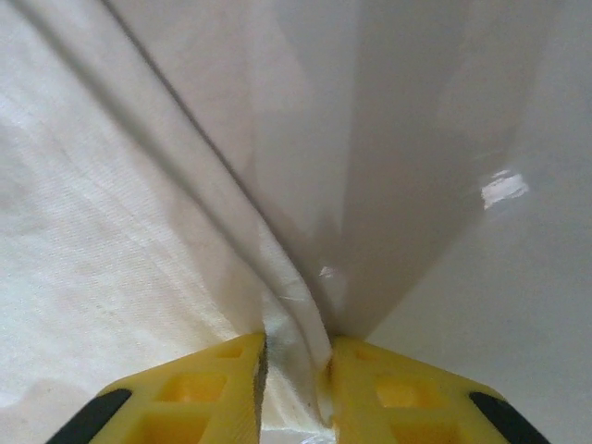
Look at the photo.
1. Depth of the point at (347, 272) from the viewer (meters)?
The z-distance from the camera to the point at (347, 272) is 0.079 meters.
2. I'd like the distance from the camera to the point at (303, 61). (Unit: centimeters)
From the lens, the point at (303, 61) is about 6.0 centimeters away.
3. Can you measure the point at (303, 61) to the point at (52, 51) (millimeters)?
distance from the point at (303, 61) to the point at (52, 51) is roughly 49 millimeters
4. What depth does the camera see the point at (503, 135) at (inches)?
In this image, the depth of the point at (503, 135) is roughly 2.4 inches.
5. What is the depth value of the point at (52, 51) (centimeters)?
From the lens, the point at (52, 51) is about 6.8 centimeters away.
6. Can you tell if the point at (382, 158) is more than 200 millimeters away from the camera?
No
